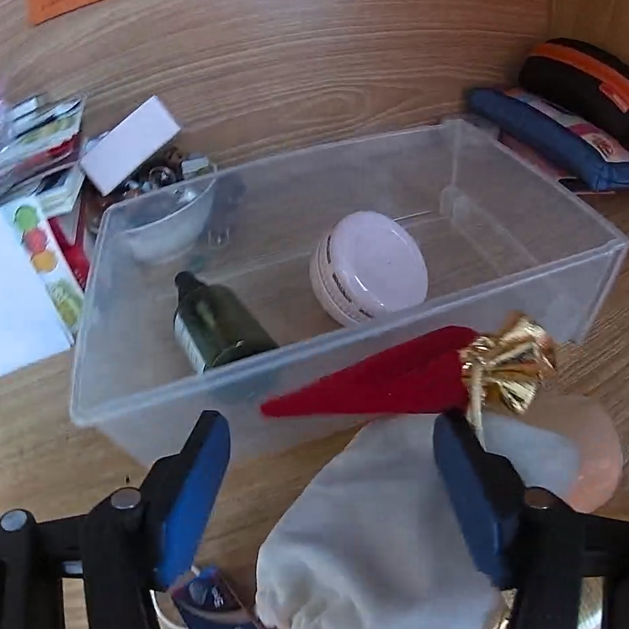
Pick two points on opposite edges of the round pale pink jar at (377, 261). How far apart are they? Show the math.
True size ≈ 5.8 cm
Opposite edges: (311, 286), (418, 246)
Size in the image = sqrt((418 - 311)^2 + (286 - 246)^2) = 114 px
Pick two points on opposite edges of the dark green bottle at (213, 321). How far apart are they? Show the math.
True size ≈ 3.9 cm
Opposite edges: (182, 348), (240, 300)
Size in the image = sqrt((240 - 182)^2 + (348 - 300)^2) = 75 px
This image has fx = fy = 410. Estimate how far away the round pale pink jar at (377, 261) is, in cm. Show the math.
Distance from the camera = focal length * true size / size in the image = 410 * 5.8 / 114 = 20.9 cm
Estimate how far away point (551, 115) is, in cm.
31.1
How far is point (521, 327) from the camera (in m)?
0.116
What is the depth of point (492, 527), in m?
0.068
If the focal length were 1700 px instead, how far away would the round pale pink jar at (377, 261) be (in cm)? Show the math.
Distance from the camera = focal length * true size / size in the image = 1700 * 5.8 / 114 = 86.5 cm
